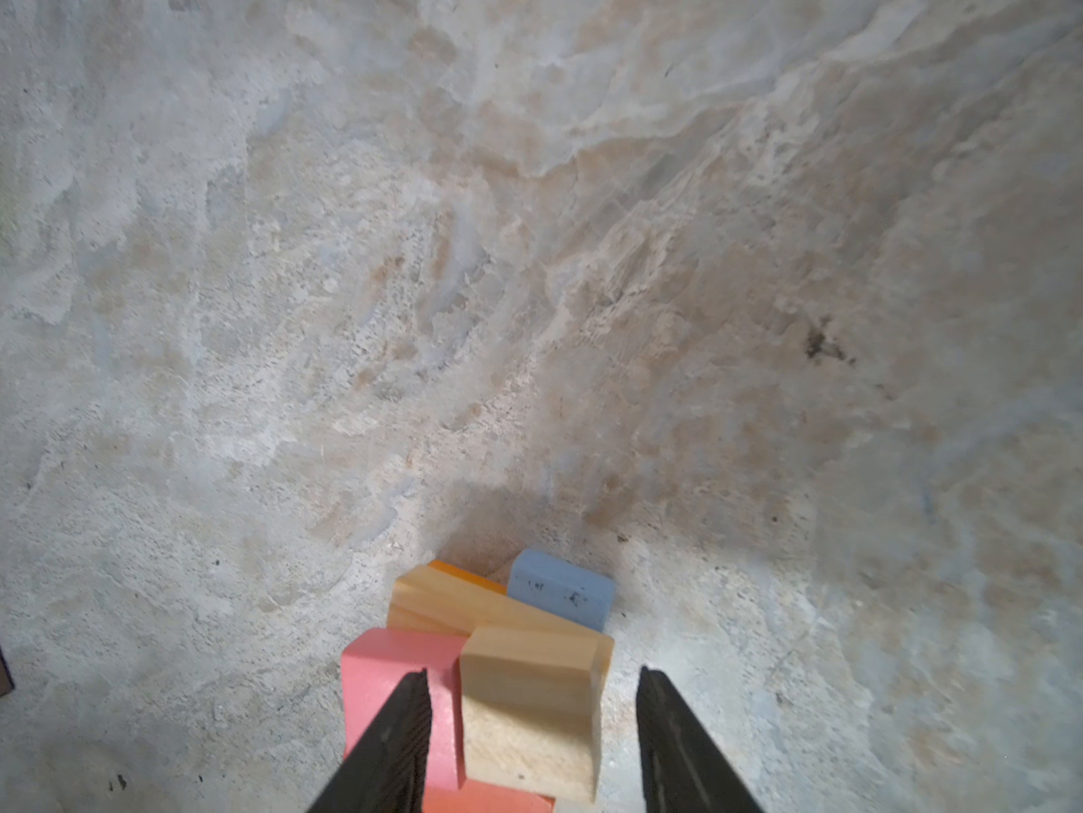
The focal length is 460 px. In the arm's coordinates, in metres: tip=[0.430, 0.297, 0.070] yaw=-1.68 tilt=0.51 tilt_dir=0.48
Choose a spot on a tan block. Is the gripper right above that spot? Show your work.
Tan block: pixel (529, 675)
Where the gripper would land: (532, 686)
Offset right in the image ≈ 0.000 m
Offset up in the image ≈ 0.002 m
Image right, in the arm's axes = (cos(yaw), sin(yaw)) = (cos(-1.68), sin(-1.68)) = (-0.109, -0.994)
Image up, in the arm's axes = (-sin(yaw), cos(yaw)) = (0.994, -0.109)
Move = offset right × image right + offset up × image up = 0.000 × (-0.109, -0.994) + 0.002 × (0.994, -0.109) = (0.002, 0.000) m
Target = tip + move = (0.430, 0.297) + (0.002, 0.000) = (0.432, 0.297) m
Distance to move = √(0.002² + 0.000²) = 0.002 m
Lined up (within 0.02 m)? 0.002 < 0.02, so yes
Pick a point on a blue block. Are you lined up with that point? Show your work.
Blue block: pixel (551, 585)
Where the gripper would land: (532, 686)
Offset right in the image ≈ -0.002 m
Offset up in the image ≈ 0.011 m
Image right, in the arm's axes = (cos(yaw), sin(yaw)) = (cos(-1.68), sin(-1.68)) = (-0.109, -0.994)
Image up, in the arm's axes = (-sin(yaw), cos(yaw)) = (0.994, -0.109)
Move = offset right × image right + offset up × image up = -0.002 × (-0.109, -0.994) + 0.011 × (0.994, -0.109) = (0.011, 0.001) m
Target = tip + move = (0.430, 0.297) + (0.011, 0.001) = (0.441, 0.298) m
Distance to move = √(0.011² + 0.001²) = 0.011 m
Lined up (within 0.02 m)? 0.011 < 0.02, so yes
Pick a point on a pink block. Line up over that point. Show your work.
Pink block: pixel (389, 653)
Where the gripper would land: (532, 686)
Offset right in the image ≈ -0.036 m
Offset up in the image ≈ 0.001 m
Image right, in the arm's axes = (cos(yaw), sin(yaw)) = (cos(-1.68), sin(-1.68)) = (-0.109, -0.994)
Image up, in the arm's axes = (-sin(yaw), cos(yaw)) = (0.994, -0.109)
Move = offset right × image right + offset up × image up = -0.036 × (-0.109, -0.994) + 0.001 × (0.994, -0.109) = (0.005, 0.036) m
Target = tip + move = (0.430, 0.297) + (0.005, 0.036) = (0.435, 0.333) m
Distance to move = √(0.005² + 0.036²) = 0.036 m
Lined up before moving (within 0.02 m)? 0.036 ≥ 0.02, so no
